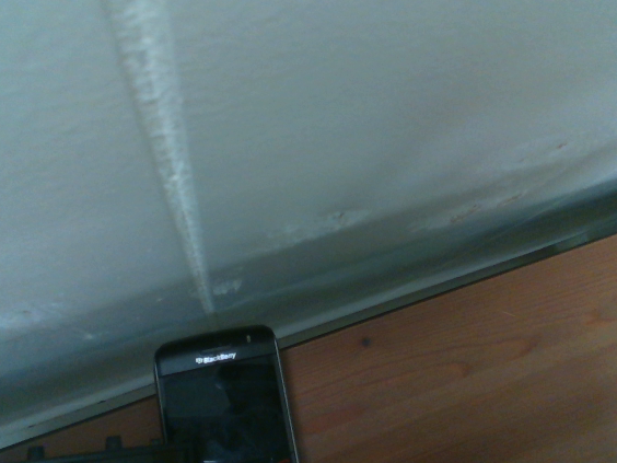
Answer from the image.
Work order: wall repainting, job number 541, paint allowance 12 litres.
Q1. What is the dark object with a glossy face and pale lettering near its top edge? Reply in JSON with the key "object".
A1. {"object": "phone"}

Q2. How long would a straight line from the black phone near column 226, row 408 to pixel column 451, row 393 be?
A2. 0.116m

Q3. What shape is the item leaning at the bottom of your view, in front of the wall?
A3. It is a rectangle with rounded corners.

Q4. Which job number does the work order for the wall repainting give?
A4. The job number is 541.

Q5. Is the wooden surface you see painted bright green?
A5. No, it's reddish-brown.

